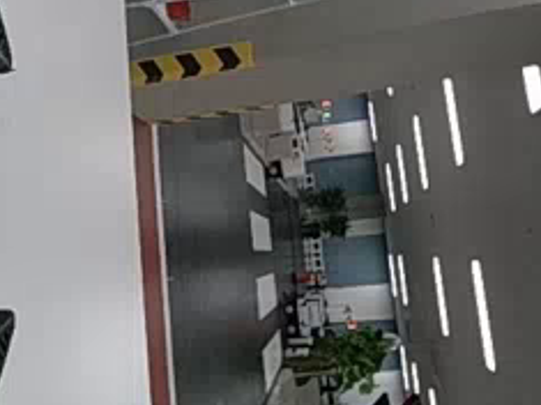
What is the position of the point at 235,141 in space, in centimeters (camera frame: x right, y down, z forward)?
(-46.0, -78.1, 636.4)

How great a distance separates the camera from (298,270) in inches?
377.21

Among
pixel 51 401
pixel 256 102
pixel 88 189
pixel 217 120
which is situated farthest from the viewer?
pixel 217 120

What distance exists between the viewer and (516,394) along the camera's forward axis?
5424 millimetres

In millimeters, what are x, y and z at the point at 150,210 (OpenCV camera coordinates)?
(-753, 50, 3060)

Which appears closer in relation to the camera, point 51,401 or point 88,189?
point 51,401

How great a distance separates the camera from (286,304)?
9551 mm

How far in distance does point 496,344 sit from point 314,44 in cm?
489.1

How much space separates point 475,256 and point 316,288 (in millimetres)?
3768

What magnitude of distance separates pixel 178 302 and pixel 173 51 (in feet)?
5.953

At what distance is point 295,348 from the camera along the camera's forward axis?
9191 millimetres

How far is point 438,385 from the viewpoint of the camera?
8.720 meters

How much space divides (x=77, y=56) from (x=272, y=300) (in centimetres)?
777.0

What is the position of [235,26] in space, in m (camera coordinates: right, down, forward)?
(-0.162, -0.803, 2.251)

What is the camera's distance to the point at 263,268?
757.5 centimetres

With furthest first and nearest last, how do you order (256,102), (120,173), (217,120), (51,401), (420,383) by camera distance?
(420,383) > (217,120) > (256,102) > (120,173) > (51,401)

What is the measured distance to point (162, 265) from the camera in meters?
3.178

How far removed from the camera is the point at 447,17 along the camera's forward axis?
2147 millimetres

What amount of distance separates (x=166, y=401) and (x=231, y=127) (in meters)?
3.883

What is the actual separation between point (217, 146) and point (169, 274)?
7.323 ft

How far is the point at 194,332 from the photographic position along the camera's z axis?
12.236 ft

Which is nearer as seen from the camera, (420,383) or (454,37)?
(454,37)

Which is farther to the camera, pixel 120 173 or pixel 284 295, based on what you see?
pixel 284 295
